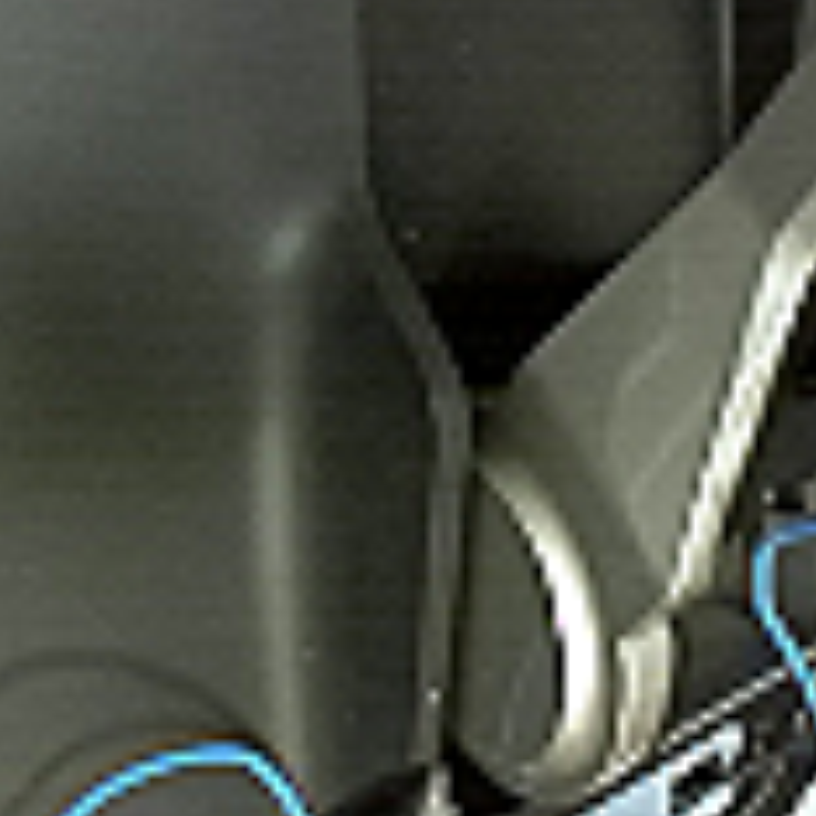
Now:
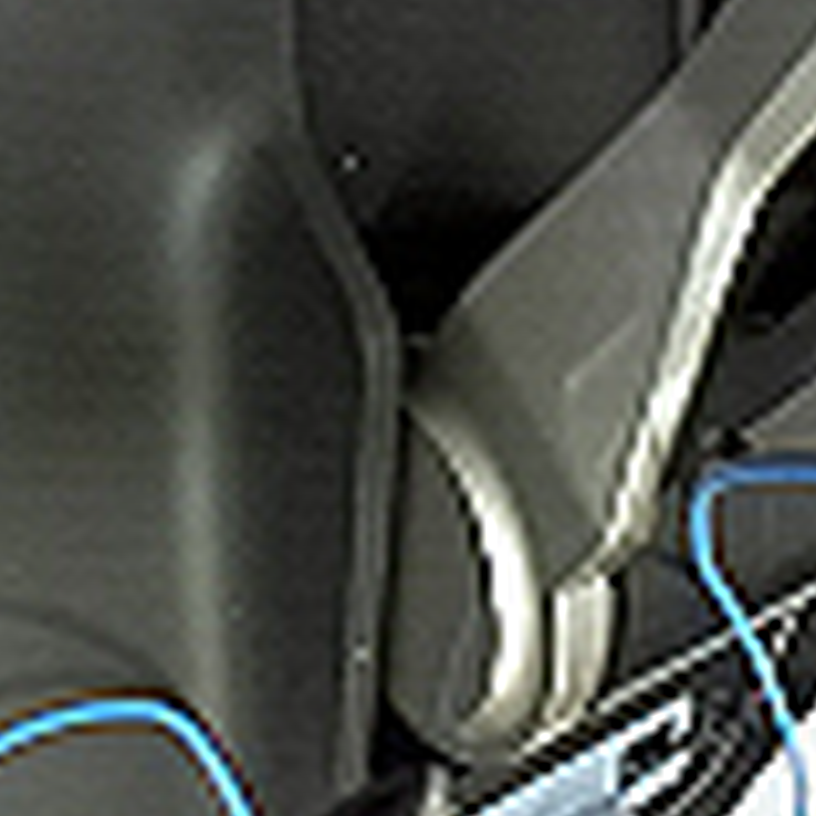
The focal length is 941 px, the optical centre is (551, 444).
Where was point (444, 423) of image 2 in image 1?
[508, 477]
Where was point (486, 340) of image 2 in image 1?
[550, 405]
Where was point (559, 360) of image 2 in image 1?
[621, 425]
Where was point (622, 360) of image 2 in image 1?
[681, 425]
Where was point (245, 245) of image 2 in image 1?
[320, 315]
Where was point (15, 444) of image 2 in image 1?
[112, 509]
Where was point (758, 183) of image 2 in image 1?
[810, 254]
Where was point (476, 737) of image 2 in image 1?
[539, 775]
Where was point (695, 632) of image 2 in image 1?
[756, 665]
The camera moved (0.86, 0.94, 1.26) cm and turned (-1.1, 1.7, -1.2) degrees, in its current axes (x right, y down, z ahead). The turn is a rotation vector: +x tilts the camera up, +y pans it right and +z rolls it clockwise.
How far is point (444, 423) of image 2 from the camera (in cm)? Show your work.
In image 1: (508, 477)
Lens distortion: small
Corrected for the turn = (508, 477) rotated by (1.1, -1.7, 1.2) degrees = (480, 458)
Disparity in x = 480 − 444 = 36 px
Pixels from centre = 480 − 551 = -71 px
Depth = (focal length × move right − pixels from centre × move ahead) ÷ disparity = (941 × 0.86 − (-71) × 1.26) ÷ 36 = (809.26 − (-89.46)) ÷ 36 = 898.72 ÷ 36 = 25.0 cm
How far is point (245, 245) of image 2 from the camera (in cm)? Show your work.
In image 1: (320, 315)
Lens distortion: small
Corrected for the turn = (320, 315) rotated by (1.1, -1.7, 1.2) degrees = (292, 290)
Disparity in x = 292 − 245 = 47 px
Pixels from centre = 292 − 551 = -259 px
Depth = (focal length × move right − pixels from centre × move ahead) ÷ disparity = (941 × 0.86 − (-259) × 1.26) ÷ 47 = (809.26 − (-326.34)) ÷ 47 = 1135.6 ÷ 47 = 24.2 cm
